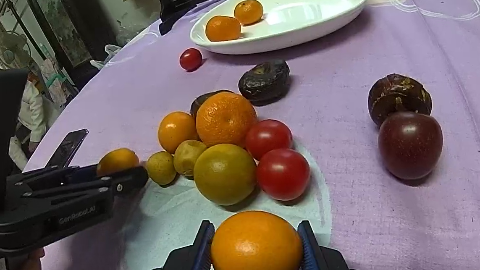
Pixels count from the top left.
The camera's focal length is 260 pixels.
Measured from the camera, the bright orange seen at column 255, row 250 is 9.3 cm away.
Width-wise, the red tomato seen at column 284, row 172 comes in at 3.0 cm.
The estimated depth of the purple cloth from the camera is 10.6 cm.
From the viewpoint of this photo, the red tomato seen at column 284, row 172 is 13.8 cm away.
